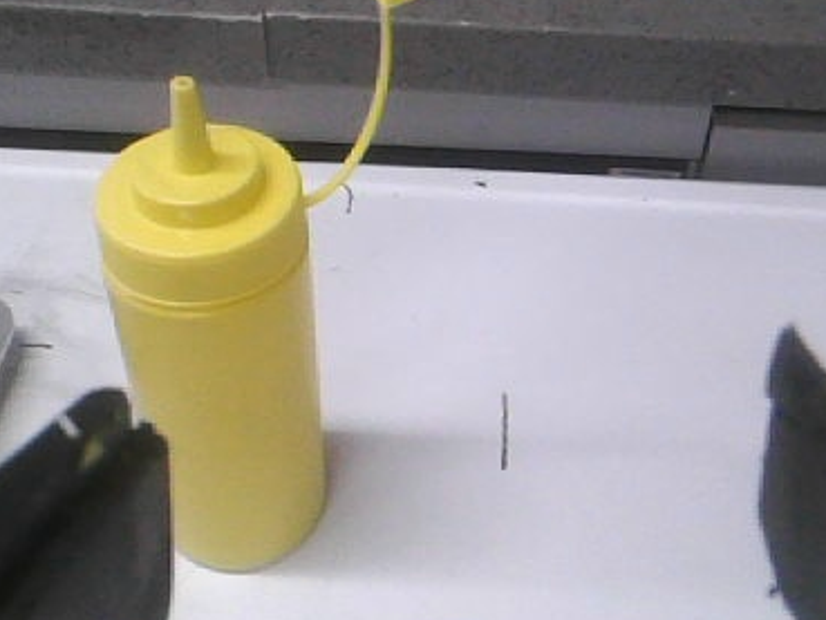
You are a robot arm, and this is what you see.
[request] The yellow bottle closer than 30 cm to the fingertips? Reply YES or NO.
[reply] YES
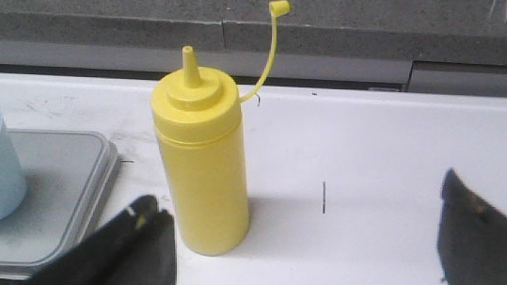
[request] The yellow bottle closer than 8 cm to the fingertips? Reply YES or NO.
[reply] NO
